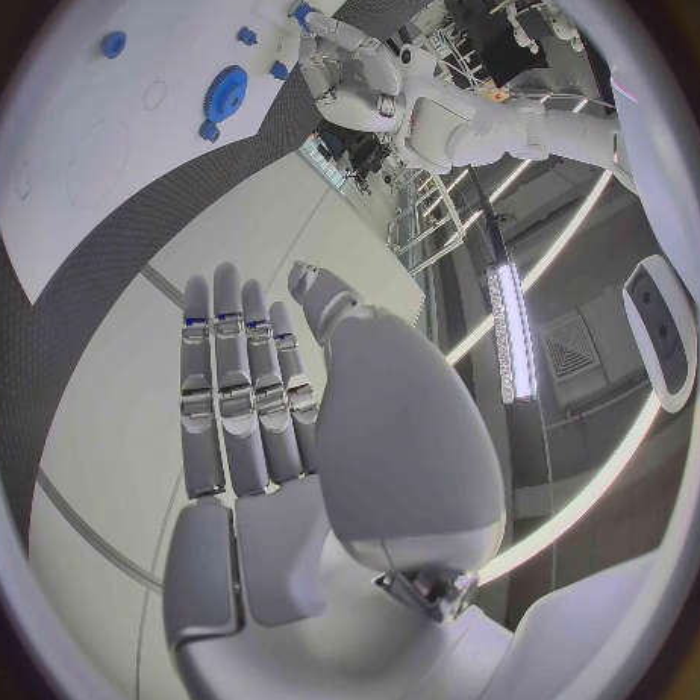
Give the depth of the surface at (281,275) relative to the camera.
Somewhere near 1.34 m.
Give an estimate of the distance between the surface at (326,215) and the surface at (281,275).
0.48 m
Out of the surface at (391,271) and the surface at (202,259), which is closer in?
the surface at (202,259)
Seen from the camera, which is farther off, the surface at (303,225) or the surface at (237,194)?
I think the surface at (303,225).
The surface at (235,231) to the surface at (237,194), how far?
That's roughly 0.20 m.
Which is the closer of the two, the surface at (235,231) or the surface at (326,215)?
That would be the surface at (235,231).
